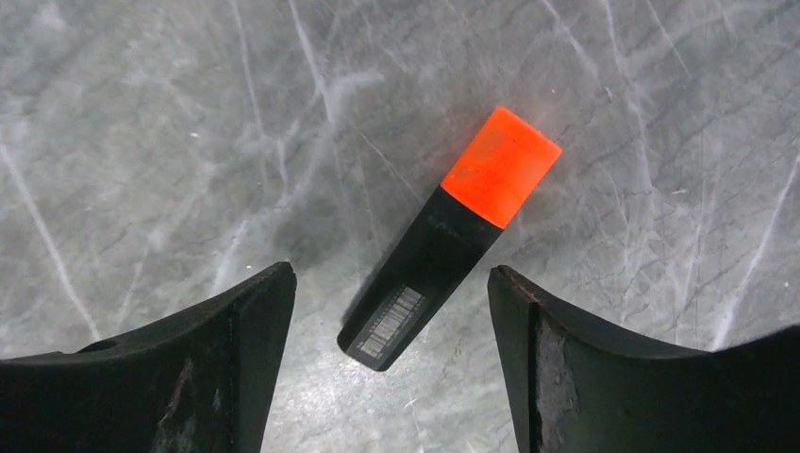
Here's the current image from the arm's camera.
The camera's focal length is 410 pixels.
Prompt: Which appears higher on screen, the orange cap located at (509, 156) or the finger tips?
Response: The orange cap located at (509, 156).

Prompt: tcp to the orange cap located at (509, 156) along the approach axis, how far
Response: 0.02m.

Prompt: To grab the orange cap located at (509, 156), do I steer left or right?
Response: Right.

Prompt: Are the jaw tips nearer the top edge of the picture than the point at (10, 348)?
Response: Yes.

